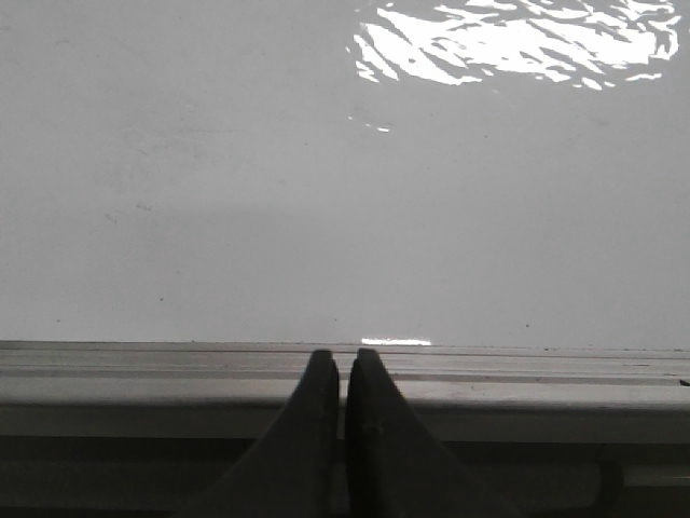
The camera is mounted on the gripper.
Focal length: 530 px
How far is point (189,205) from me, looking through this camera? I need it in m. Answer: Point (189,205) sits about 0.192 meters away.
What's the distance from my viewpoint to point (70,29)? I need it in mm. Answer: Estimated at 200 millimeters.
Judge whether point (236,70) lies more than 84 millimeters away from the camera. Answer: Yep.
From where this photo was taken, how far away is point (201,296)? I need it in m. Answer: That's 0.188 meters.
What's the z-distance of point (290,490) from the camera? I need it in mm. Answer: The camera is 65 millimeters from point (290,490).
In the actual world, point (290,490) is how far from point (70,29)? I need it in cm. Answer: Straight line: 19.8 centimeters.
